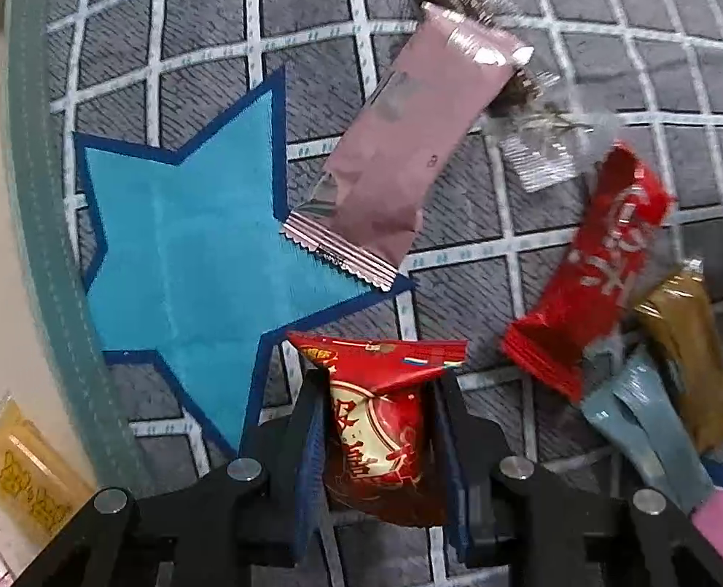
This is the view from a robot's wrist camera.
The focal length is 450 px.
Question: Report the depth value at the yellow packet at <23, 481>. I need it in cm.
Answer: Approximately 12.5 cm

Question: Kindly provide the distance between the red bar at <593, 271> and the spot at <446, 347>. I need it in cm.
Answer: Approximately 6.1 cm

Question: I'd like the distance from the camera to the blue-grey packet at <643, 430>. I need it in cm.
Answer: Approximately 14.4 cm

